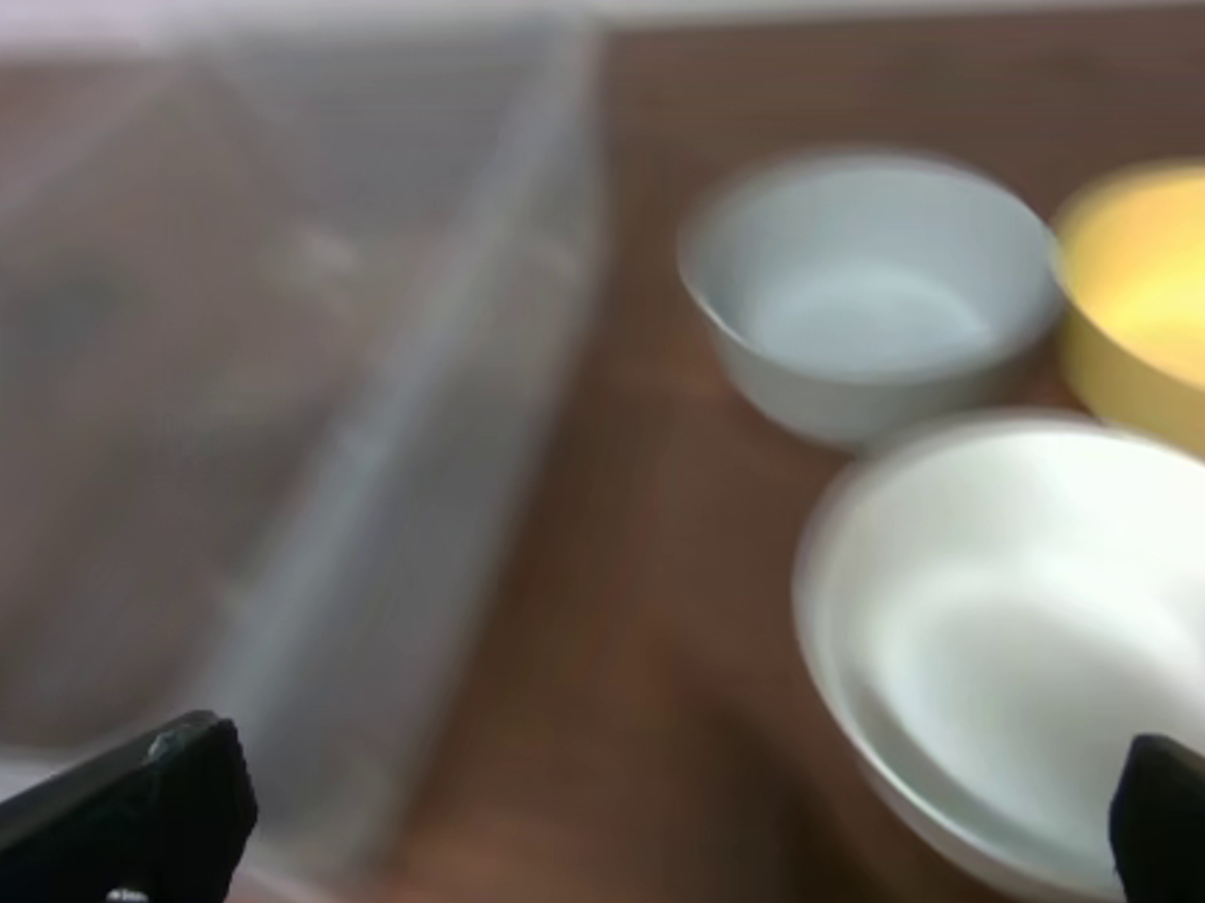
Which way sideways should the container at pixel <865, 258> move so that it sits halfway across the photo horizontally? Left.
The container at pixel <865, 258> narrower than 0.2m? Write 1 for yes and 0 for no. 1
